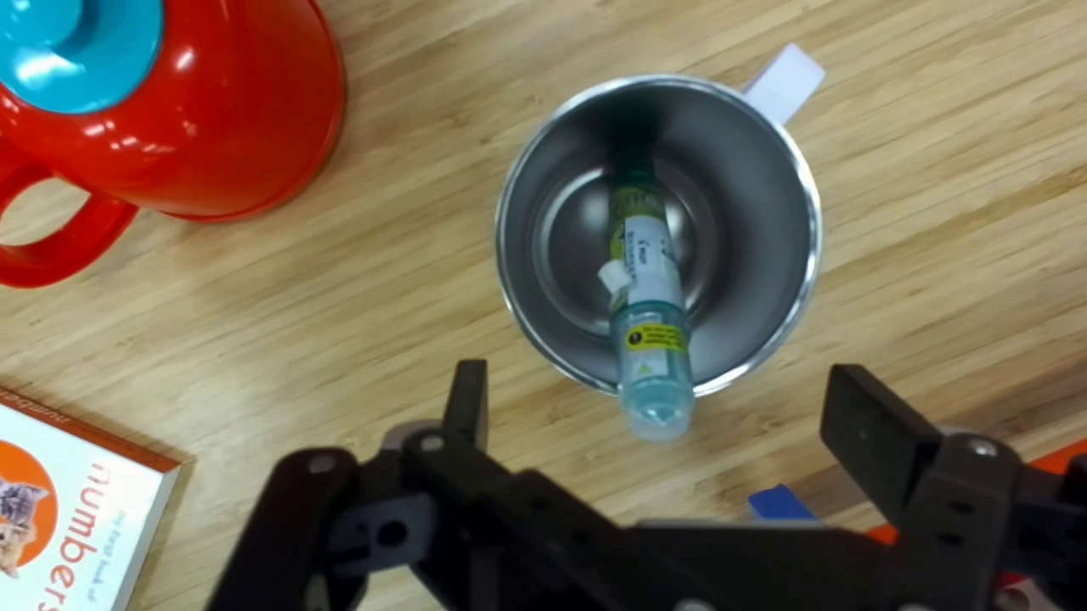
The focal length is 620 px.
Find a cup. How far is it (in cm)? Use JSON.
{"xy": [737, 185], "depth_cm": 20.5}
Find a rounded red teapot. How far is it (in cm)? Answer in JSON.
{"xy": [171, 96], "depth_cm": 18.6}
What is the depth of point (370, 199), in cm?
26.5
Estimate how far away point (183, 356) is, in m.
0.27
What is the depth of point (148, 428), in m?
0.28
